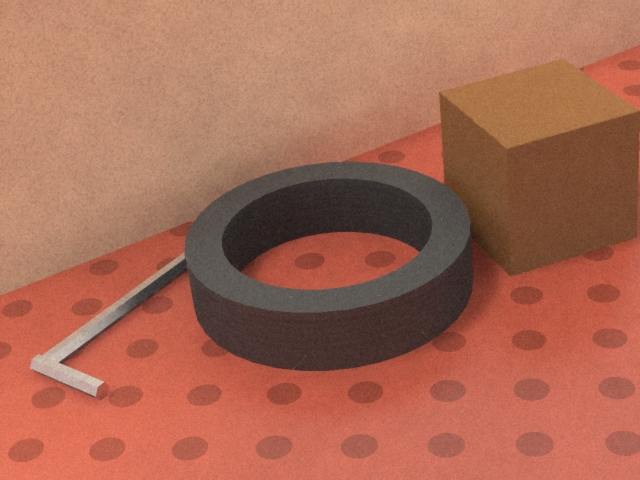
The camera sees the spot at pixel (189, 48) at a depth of 51.9 centimetres.
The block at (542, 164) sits 47.6 centimetres from the camera.
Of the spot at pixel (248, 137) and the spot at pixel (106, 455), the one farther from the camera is the spot at pixel (248, 137).
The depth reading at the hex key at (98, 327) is 48.5 centimetres.
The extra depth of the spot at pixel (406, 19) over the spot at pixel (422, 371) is 11.9 centimetres.
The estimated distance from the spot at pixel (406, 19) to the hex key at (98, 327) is 18.9 centimetres.
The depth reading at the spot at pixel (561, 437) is 41.7 centimetres.
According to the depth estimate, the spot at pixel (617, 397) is 43.1 centimetres from the camera.
